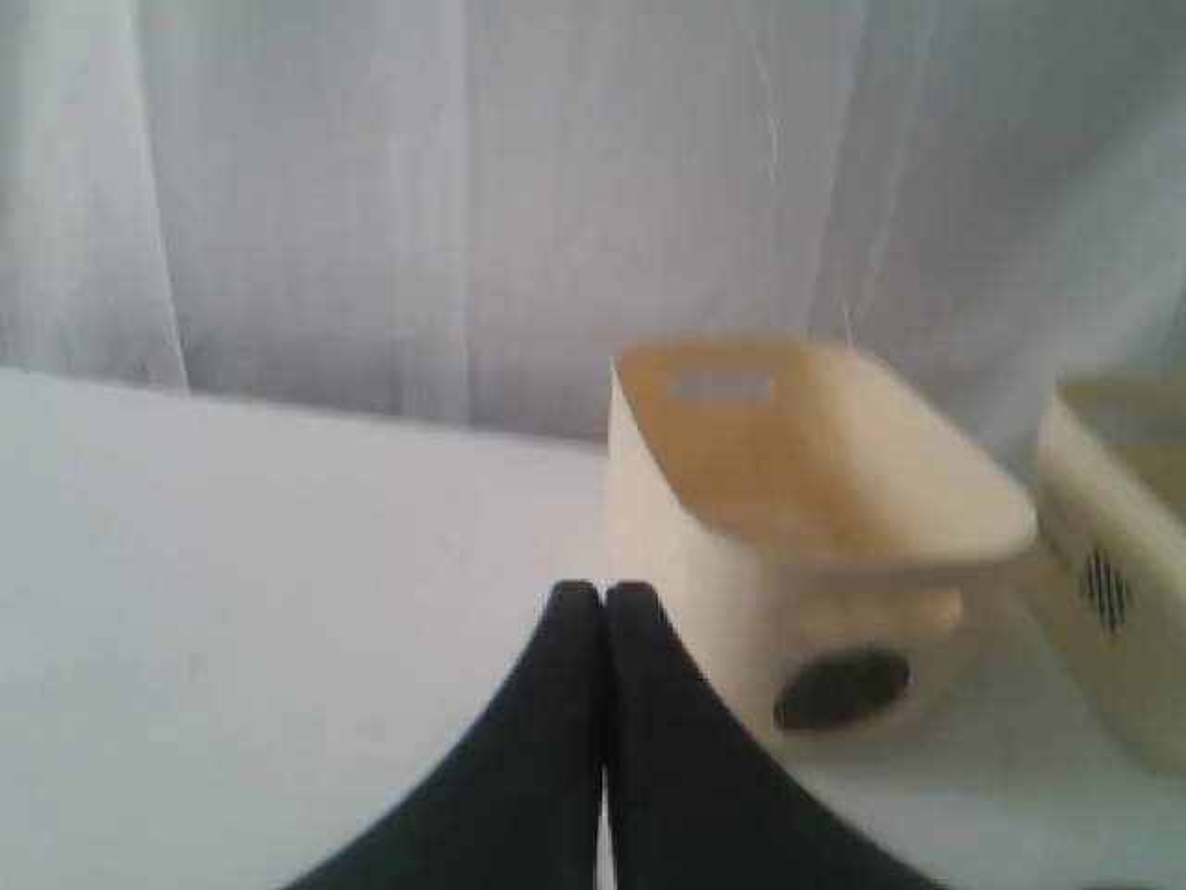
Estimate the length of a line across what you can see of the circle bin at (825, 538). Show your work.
True size ≈ 26.5 cm
Opposite edges: (628, 353), (955, 679)
Size in the image = √((955 - 628)² + (679 - 353)²) = 462 px
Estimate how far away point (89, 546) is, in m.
0.588
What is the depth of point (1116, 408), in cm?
60.4
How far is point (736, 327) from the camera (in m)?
0.730
